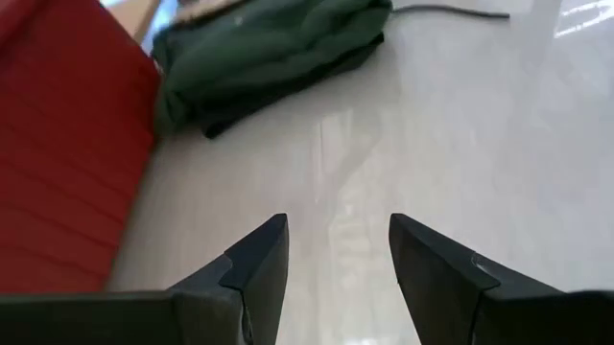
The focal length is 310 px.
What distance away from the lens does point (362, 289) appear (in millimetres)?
249

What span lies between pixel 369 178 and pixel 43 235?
0.31 meters

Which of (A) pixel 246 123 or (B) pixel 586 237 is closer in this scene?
(B) pixel 586 237

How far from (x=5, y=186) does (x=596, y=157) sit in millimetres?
488

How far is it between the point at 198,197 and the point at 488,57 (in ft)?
1.23

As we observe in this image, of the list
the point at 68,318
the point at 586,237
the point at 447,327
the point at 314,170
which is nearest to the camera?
the point at 68,318

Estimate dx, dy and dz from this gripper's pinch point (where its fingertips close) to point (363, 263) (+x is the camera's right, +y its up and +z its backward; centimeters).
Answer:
(3.5, -5.5, -15.3)

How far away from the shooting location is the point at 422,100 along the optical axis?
0.34 meters

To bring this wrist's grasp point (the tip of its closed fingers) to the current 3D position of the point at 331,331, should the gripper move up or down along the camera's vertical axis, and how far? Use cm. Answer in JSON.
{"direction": "down", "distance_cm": 10.1}

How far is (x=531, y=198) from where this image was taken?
0.24 m

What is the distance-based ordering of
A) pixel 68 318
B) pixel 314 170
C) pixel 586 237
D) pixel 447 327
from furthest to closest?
pixel 314 170, pixel 586 237, pixel 447 327, pixel 68 318

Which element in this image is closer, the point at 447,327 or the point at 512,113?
the point at 447,327

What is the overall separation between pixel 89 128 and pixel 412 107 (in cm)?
36.8

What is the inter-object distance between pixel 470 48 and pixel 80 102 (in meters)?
0.45

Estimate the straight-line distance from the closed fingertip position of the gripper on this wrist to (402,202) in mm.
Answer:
187

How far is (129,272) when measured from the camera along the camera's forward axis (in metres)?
0.35

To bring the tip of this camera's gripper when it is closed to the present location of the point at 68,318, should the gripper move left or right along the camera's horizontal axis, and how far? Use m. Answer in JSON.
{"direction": "left", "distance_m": 0.038}

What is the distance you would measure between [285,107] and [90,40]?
0.25 metres

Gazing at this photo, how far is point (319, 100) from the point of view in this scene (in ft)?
1.32

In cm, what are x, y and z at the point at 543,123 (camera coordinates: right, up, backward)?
(21.0, 4.7, -27.6)

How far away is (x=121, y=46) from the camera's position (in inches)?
16.59

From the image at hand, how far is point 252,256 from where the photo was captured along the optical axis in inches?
2.87

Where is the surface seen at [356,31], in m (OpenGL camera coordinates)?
(0.057, 0.175, -0.375)

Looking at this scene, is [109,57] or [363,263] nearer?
[363,263]

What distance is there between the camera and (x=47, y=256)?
28.4 centimetres

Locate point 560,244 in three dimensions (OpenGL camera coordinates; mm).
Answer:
(178, -50, -218)

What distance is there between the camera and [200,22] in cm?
61.7
